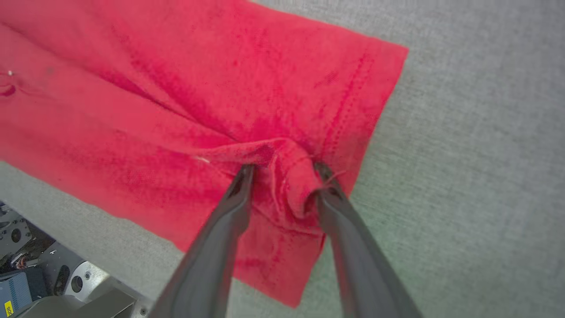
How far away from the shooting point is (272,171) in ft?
0.331

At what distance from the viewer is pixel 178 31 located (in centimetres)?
11.4

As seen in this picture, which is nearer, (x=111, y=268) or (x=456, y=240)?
(x=456, y=240)

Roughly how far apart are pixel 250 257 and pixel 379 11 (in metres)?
0.137

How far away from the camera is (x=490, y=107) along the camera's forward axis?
0.094 meters

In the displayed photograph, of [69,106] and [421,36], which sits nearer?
[421,36]

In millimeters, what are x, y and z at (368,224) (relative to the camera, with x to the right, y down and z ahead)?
(41, 32, 100)

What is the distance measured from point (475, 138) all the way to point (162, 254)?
0.546 ft

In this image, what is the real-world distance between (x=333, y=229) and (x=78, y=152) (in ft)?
0.490

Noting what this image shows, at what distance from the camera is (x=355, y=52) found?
0.318 ft

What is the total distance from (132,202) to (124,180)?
0.013 metres

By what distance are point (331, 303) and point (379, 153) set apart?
77 mm

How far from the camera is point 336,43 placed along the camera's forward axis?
0.099m

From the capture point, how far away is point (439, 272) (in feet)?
0.315

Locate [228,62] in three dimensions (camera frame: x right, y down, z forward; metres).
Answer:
(-0.027, -0.049, 0.111)

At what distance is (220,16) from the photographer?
110 mm

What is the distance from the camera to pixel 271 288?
0.110 metres

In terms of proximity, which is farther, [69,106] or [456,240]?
[69,106]

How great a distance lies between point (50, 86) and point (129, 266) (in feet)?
0.391

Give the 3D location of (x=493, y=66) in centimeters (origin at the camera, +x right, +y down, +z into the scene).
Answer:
(9.8, -4.2, 9.4)

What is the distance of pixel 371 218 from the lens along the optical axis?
0.328 ft
